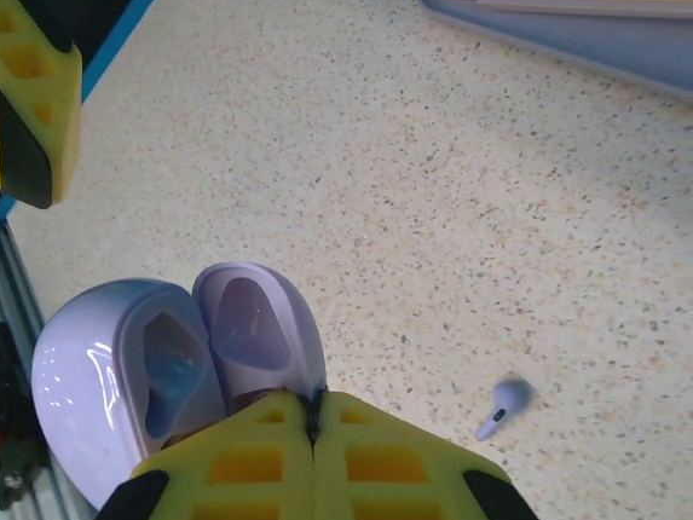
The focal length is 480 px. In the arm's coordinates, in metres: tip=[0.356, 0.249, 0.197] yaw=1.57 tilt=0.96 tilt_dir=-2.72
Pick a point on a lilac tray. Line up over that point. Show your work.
Lilac tray: pixel (648, 51)
Spot straight below the gripper: (496, 426)
Error right in the image ≈ 0.108 m
Error up in the image ≈ 0.186 m
Image right, in the arm's axes = (cos(yaw), sin(yaw)) = (cos(1.57), sin(1.57)) = (0.001, 1.000)
Image up, in the arm's axes = (-sin(yaw), cos(yaw)) = (-1.000, 0.001)
Move = error right · image right + error up · image up = 0.108 · (0.001, 1.000) + 0.186 · (-1.000, 0.001) = (-0.186, 0.108) m
Goal = tip + move = (0.356, 0.249) + (-0.186, 0.108) = (0.170, 0.357) m
Distance to move = √((-0.186)² + 0.108²) = 0.215 m
Lined up to begin with (within 0.02 m)? 0.215 ≥ 0.02, so no
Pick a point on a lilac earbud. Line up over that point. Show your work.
Lilac earbud: pixel (512, 394)
Spot straight below the gripper: (496, 426)
Error right in the image ≈ 0.010 m
Error up in the image ≈ 0.015 m
Image right, in the arm's axes = (cos(yaw), sin(yaw)) = (cos(1.57), sin(1.57)) = (0.001, 1.000)
Image up, in the arm's axes = (-sin(yaw), cos(yaw)) = (-1.000, 0.001)
Move = error right · image right + error up · image up = 0.010 · (0.001, 1.000) + 0.015 · (-1.000, 0.001) = (-0.015, 0.010) m
Goal = tip + move = (0.356, 0.249) + (-0.015, 0.010) = (0.341, 0.259) m
Distance to move = √((-0.015)² + 0.010²) = 0.018 m
Lined up to begin with (within 0.02 m)? 0.018 < 0.02, so yes
